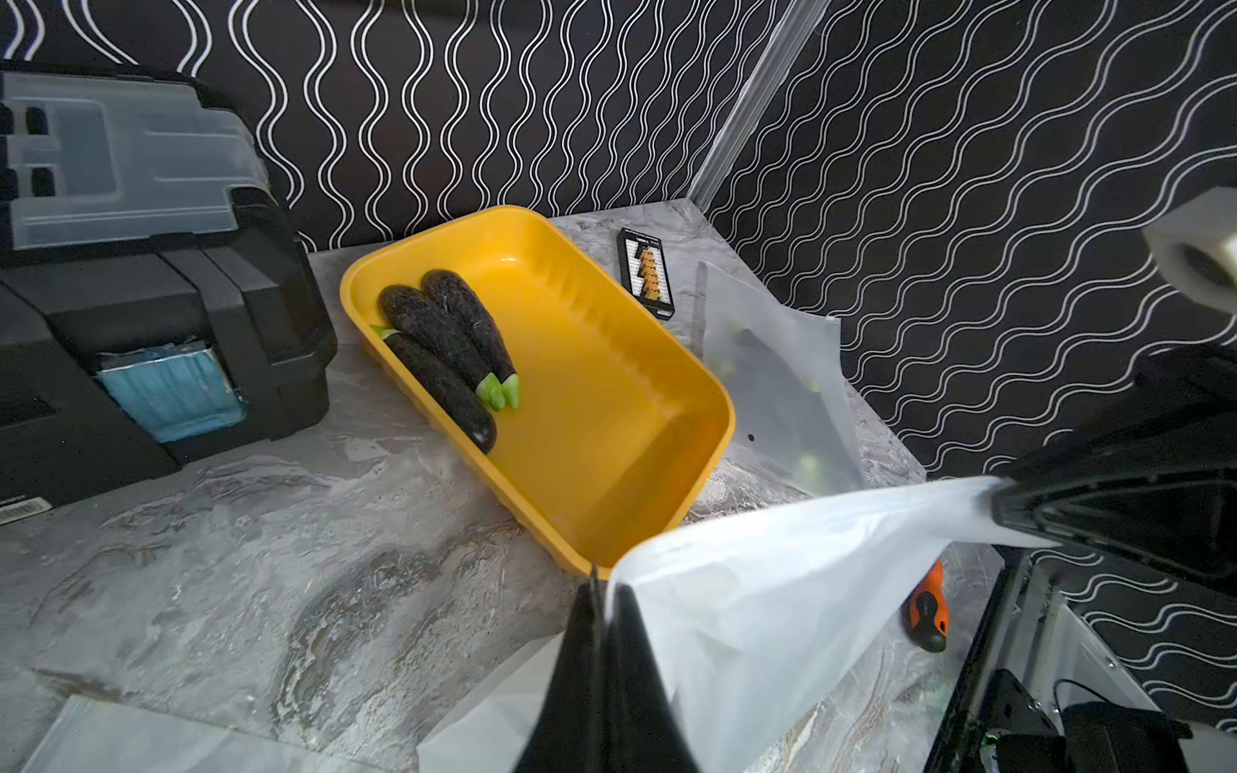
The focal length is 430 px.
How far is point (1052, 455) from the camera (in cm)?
18.7
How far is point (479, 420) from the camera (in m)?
0.381
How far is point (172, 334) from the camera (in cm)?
22.6
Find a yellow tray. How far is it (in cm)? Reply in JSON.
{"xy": [603, 457], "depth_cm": 44.6}
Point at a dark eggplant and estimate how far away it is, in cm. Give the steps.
Location: (444, 384)
Edges: (395, 329), (494, 442)
Apparent span = sqrt((494 - 395)^2 + (442 - 329)^2) = 150 px
Physical span ≈ 13.9 cm
Depth = focal length * physical span / apparent span = 430 * 13.9 / 150 = 39.8 cm
